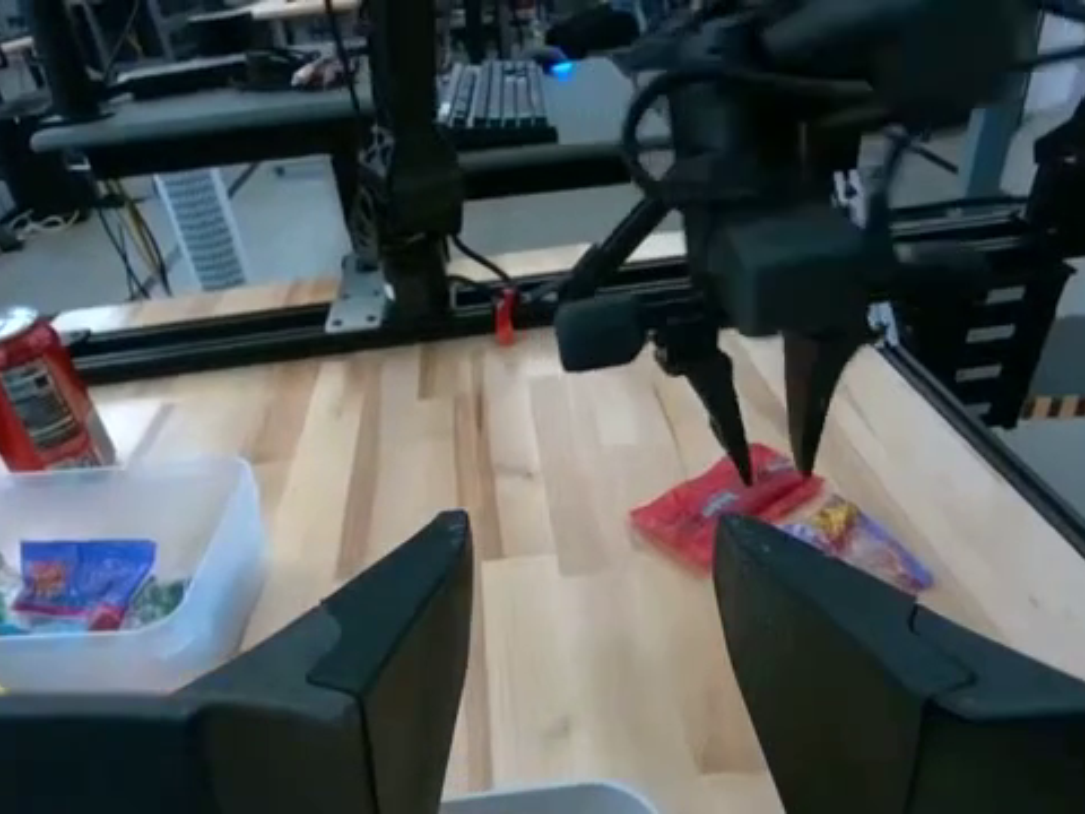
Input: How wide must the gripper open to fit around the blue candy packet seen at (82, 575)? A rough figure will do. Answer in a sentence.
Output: I'd put it at 43 millimetres.
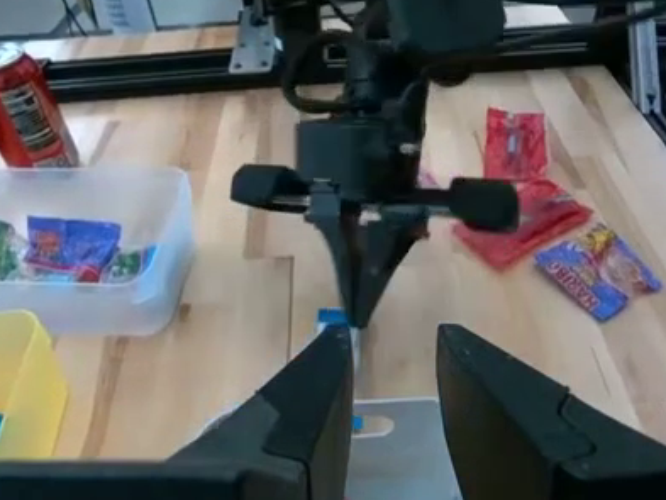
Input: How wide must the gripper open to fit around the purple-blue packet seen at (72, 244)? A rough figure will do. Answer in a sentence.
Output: I'd put it at 40 millimetres.
